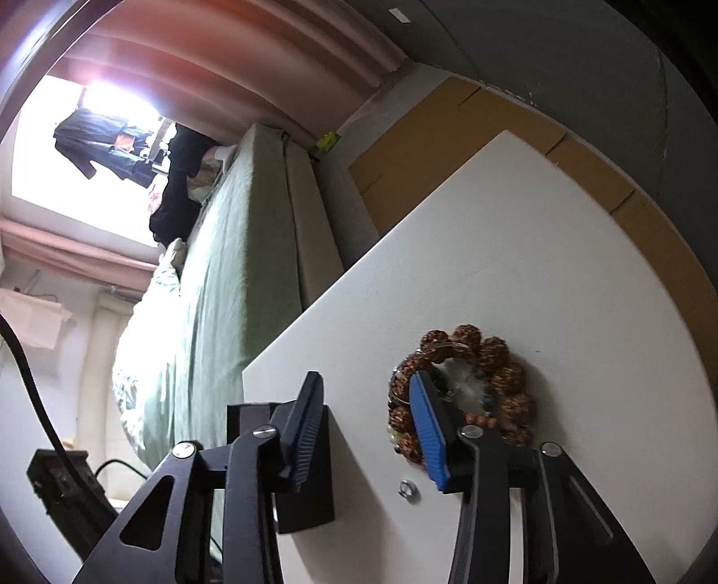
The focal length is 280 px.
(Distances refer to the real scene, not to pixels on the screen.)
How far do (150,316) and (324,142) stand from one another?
4.314ft

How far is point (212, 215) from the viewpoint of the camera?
100.0cm

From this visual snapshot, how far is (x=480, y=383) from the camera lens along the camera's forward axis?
144 millimetres

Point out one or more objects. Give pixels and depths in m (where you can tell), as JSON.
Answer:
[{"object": "white table", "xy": [493, 252], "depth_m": 0.158}, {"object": "small silver ring", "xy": [407, 488]}]

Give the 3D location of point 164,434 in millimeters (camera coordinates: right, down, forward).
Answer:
(-741, 465, 752)

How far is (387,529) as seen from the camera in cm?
15.6

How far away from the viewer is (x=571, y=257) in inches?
4.70

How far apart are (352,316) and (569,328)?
17.0 cm

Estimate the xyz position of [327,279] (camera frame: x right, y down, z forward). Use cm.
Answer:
(-9.3, -7.8, 71.1)

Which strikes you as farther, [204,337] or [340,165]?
[340,165]

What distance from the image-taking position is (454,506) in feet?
0.43

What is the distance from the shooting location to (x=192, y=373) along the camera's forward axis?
2.049 feet

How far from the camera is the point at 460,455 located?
0.07 meters

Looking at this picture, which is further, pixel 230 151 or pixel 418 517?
pixel 230 151

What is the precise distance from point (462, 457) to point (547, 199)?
153 mm

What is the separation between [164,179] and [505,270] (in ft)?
8.23

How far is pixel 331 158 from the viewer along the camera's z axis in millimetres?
1291

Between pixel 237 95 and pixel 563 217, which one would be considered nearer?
pixel 563 217
